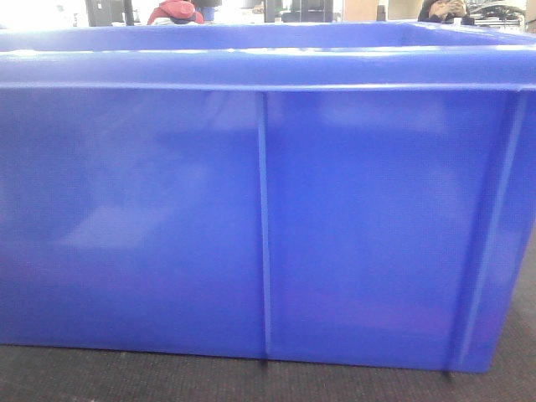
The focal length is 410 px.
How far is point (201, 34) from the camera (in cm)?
48.0
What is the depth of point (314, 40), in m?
0.470
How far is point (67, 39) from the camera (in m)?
0.496
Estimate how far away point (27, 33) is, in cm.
49.9
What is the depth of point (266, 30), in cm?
47.2
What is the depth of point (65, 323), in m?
0.241
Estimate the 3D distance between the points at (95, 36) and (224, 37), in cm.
15.6
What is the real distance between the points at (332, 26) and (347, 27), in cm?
1.7
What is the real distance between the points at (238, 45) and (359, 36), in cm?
13.9
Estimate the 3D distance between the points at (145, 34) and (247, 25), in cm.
12.2
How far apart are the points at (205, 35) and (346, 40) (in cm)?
16.2
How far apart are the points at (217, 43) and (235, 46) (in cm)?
2.2
